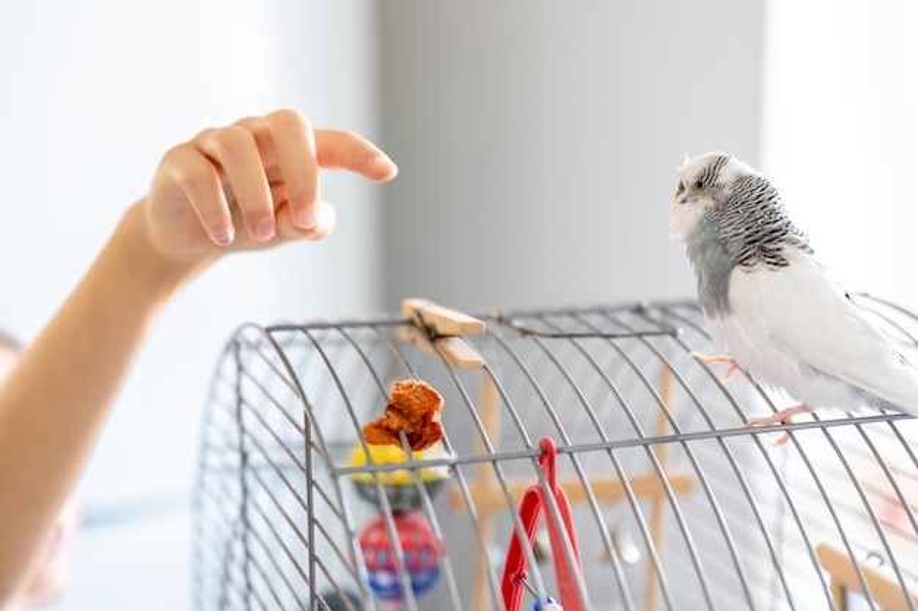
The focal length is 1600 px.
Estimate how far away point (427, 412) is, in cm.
73.6
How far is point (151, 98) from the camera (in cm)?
115.7
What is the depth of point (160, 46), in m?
1.160
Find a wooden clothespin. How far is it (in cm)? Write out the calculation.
Pixel: (442, 331)
Edges: (402, 306), (483, 359)
Apparent span = √((483 - 402)² + (359 - 306)²) = 97 px
Real span ≈ 5.0 cm
Depth = focal length × real span / apparent span = 1600 × 5.0 / 97 = 82.5 cm
